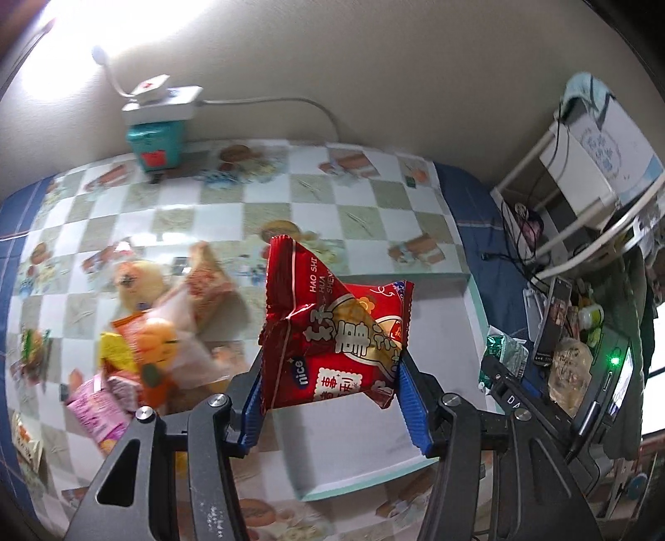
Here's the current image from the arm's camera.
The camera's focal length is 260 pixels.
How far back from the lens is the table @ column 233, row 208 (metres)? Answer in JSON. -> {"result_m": 0.324}
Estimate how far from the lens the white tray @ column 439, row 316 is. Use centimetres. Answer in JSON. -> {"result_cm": 33.5}
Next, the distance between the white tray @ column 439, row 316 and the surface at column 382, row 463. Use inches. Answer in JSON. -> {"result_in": 8.3}
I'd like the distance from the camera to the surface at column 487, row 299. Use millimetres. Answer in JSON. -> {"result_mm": 377}
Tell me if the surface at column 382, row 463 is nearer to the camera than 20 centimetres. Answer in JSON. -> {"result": false}
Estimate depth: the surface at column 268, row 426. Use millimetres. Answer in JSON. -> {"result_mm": 233}
